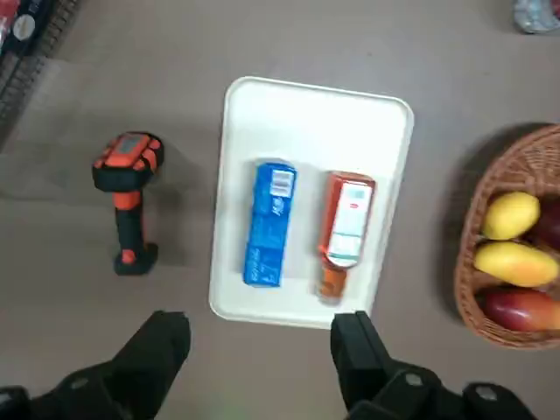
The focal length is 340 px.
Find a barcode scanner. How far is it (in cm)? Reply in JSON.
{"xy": [131, 159], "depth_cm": 41.5}
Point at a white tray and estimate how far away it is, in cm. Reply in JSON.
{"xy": [324, 130], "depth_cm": 48.6}
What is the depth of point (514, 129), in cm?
49.2
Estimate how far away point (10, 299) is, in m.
0.553
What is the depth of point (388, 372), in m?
0.099
